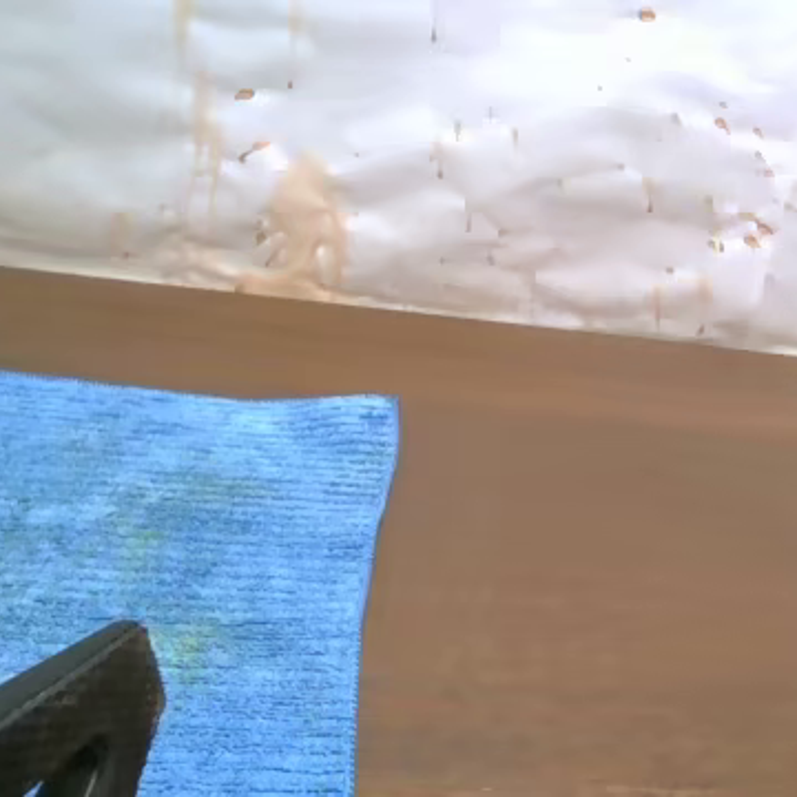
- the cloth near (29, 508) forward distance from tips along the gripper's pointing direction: 20.4 centimetres.
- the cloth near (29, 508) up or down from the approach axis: Down.
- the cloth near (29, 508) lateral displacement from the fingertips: 23.9 centimetres to the left.
